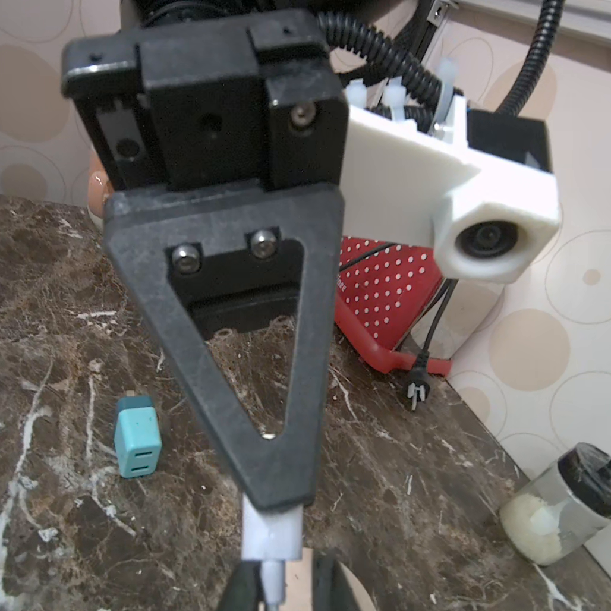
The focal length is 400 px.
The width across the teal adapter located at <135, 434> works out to 3.3 centimeters.
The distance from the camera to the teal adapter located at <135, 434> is 29.0 centimeters.
